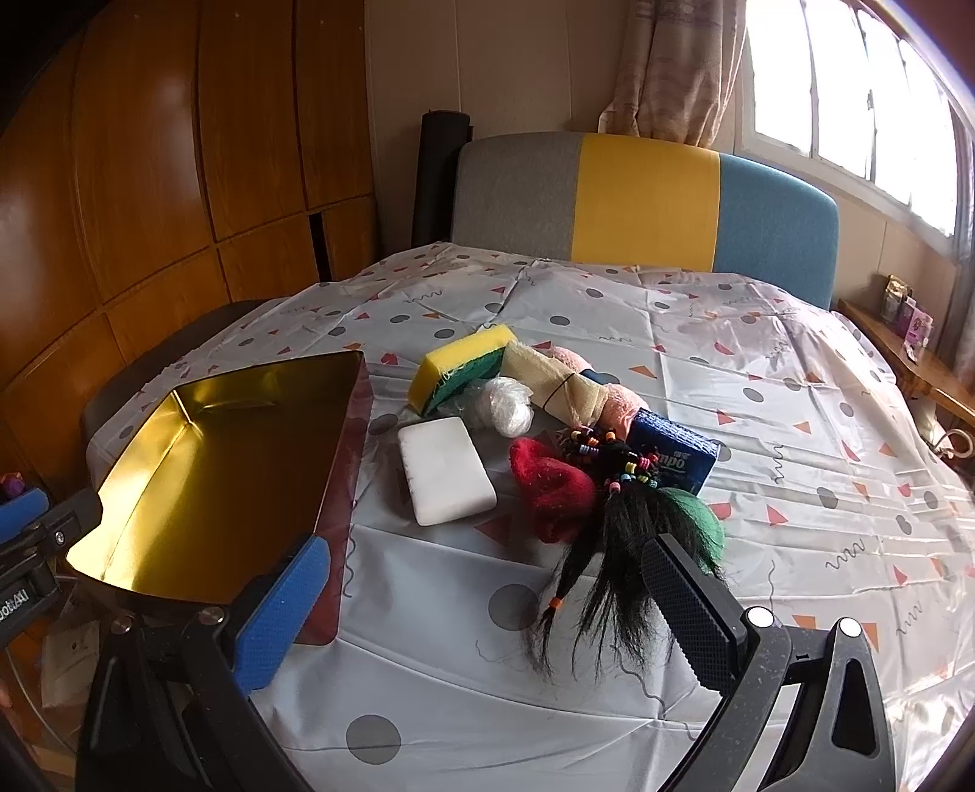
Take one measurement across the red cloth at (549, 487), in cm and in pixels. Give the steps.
True span ~ 4.4 cm
Edges: (523, 497), (586, 474)
Span in pixels = sqrt((586 - 523)**2 + (497 - 474)**2) = 67 px
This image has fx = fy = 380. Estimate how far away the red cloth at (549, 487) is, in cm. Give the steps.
Distance from the camera = focal length * true span / span in pixels = 380 * 4.4 / 67 = 25.0 cm
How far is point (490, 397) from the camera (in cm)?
30.6
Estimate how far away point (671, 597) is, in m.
0.084
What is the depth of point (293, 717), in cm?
14.5
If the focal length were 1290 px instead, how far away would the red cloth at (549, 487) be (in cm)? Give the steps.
Distance from the camera = focal length * true span / span in pixels = 1290 * 4.4 / 67 = 84.7 cm
